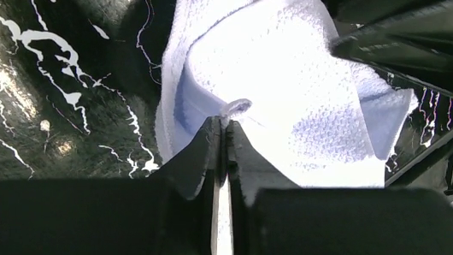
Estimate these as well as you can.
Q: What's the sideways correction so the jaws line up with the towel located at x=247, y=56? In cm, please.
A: 1.3 to the right
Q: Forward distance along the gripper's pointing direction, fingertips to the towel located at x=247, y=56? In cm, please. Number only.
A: 6.5
